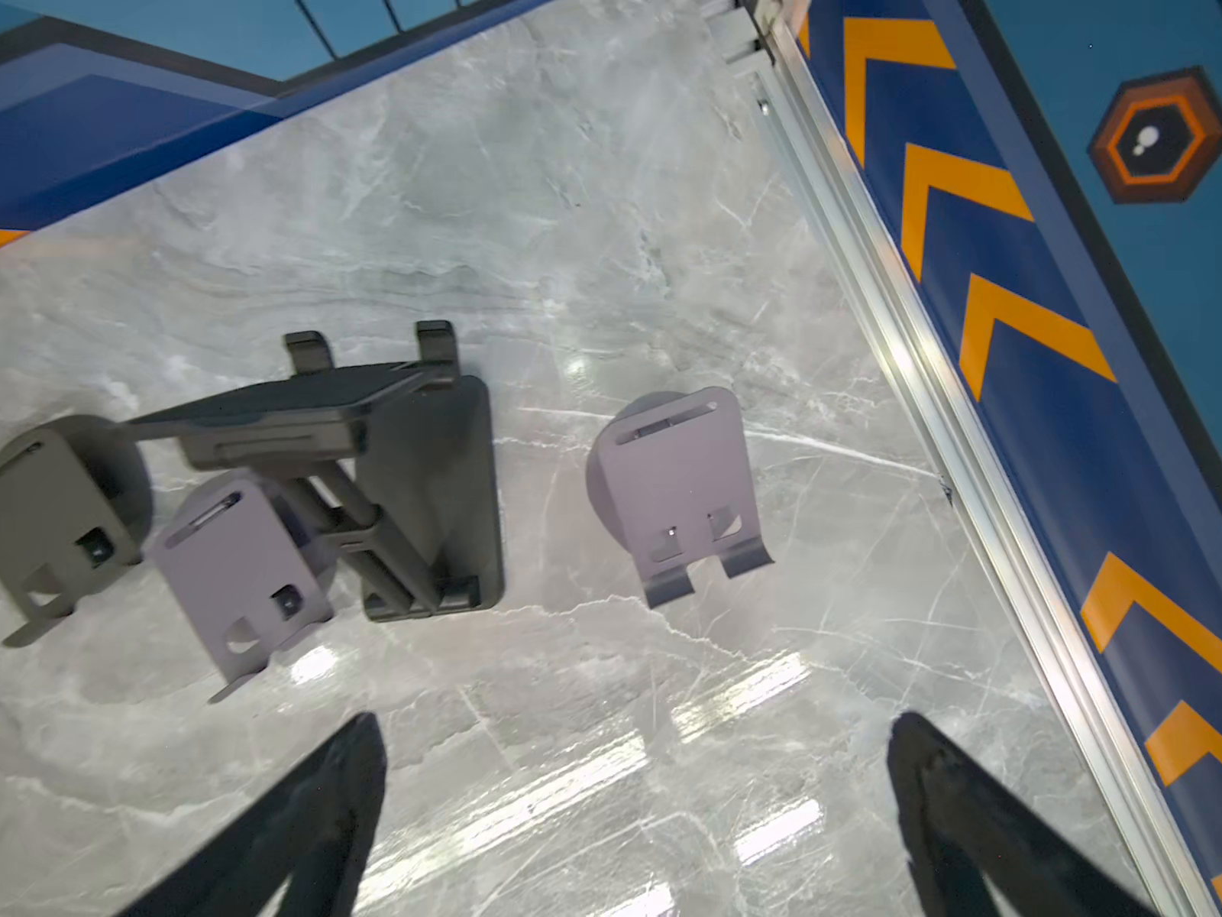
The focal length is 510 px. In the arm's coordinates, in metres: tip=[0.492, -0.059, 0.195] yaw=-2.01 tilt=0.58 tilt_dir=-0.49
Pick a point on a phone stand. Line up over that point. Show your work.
Phone stand: pixel (54, 504)
Going straight down, the gripper lands at: (628, 591)
Offset right in the picture: about -0.284 m
Offset up in the picture: about 0.040 m
Picture right, in the arm's axes = (cos(yaw), sin(yaw)) = (cos(-2.01), sin(-2.01)) = (-0.425, -0.905)
Picture up, in the arm's axes = (-sin(yaw), cos(yaw)) = (0.905, -0.425)
Move = offset right * picture right + offset up * picture up = -0.284 * (-0.425, -0.905) + 0.040 * (0.905, -0.425) = (0.157, 0.240) m
New position = tip + move = (0.492, -0.059) + (0.157, 0.240) = (0.649, 0.181) m
Length of the move = sqrt(0.157^2 + 0.240^2) = 0.287 m
Lined up to begin with (within 0.02 m)? 0.287 >= 0.02, so no
